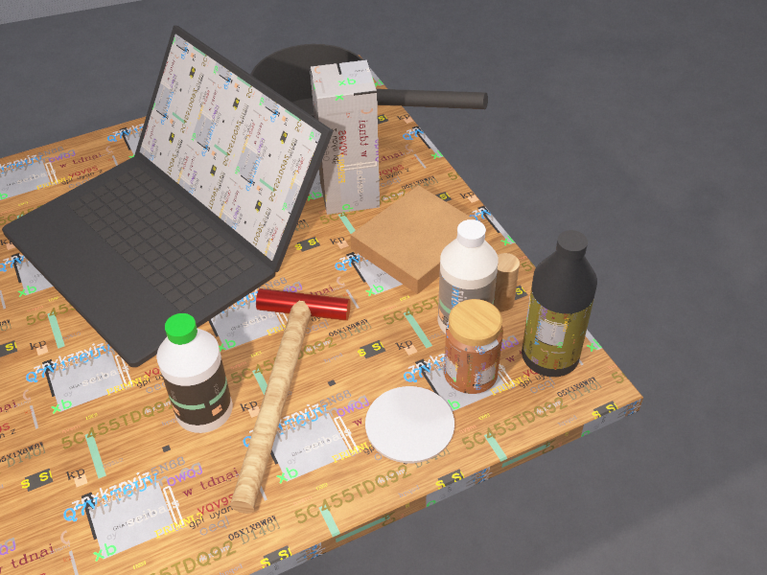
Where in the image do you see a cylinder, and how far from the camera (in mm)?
(506,282), 1056 mm

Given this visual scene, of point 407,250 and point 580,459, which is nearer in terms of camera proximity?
point 407,250

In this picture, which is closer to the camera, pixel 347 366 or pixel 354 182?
pixel 347 366

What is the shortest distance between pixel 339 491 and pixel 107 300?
0.39 m

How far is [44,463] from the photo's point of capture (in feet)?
3.16

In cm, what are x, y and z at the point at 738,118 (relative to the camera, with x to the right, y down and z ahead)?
(110.3, -52.5, 282.3)

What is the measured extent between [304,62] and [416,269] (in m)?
0.41

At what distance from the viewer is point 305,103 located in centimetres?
137.3

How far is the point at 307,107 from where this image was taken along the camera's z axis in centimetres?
136.5

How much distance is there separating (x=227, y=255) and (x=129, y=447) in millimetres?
284

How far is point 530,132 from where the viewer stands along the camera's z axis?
279.2cm

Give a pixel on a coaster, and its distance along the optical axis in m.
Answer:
(409,425), 0.984 m

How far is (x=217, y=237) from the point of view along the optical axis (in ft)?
3.84

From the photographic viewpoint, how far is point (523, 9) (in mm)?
3265

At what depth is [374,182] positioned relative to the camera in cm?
118.7

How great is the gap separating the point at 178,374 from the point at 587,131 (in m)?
2.13

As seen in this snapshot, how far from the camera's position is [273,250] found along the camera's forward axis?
1.13 meters

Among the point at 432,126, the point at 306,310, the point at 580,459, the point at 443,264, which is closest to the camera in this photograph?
the point at 443,264

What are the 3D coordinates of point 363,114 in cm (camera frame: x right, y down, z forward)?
(-2.4, -21.0, 110.3)
